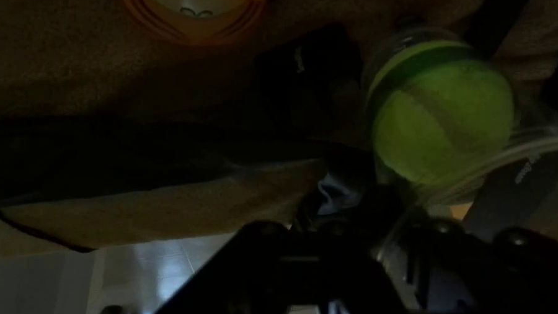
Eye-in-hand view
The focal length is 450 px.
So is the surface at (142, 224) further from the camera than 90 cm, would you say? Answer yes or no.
No
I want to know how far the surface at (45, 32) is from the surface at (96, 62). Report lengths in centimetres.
3.4 cm
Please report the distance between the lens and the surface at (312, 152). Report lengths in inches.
13.6 in
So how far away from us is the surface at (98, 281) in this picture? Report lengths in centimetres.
189.7 cm
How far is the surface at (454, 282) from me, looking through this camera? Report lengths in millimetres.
101 mm
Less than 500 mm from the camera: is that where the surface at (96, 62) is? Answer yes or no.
Yes
